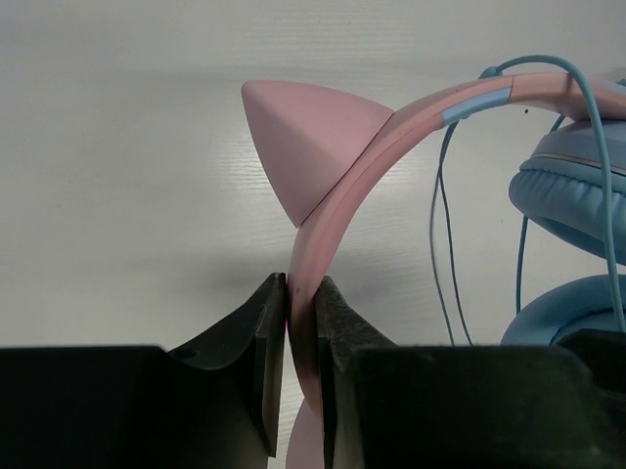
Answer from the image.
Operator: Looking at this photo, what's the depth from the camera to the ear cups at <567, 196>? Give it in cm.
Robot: The distance from the camera to the ear cups at <567, 196> is 12.6 cm.
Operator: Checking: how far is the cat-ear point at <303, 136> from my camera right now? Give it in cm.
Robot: The cat-ear point at <303, 136> has a depth from the camera of 11.8 cm.
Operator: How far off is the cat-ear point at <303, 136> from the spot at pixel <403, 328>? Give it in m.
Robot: Taking depth into account, the spot at pixel <403, 328> and the cat-ear point at <303, 136> are 0.234 m apart.
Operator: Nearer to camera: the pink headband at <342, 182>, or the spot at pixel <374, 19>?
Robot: Of the pink headband at <342, 182> and the spot at pixel <374, 19>, the one in front from the camera's view is the pink headband at <342, 182>.
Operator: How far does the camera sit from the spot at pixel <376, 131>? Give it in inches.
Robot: Measured from the camera, the spot at pixel <376, 131> is 4.6 in away.
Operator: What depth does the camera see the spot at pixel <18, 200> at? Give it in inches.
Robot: From the viewpoint of this photo, the spot at pixel <18, 200> is 9.9 in away.
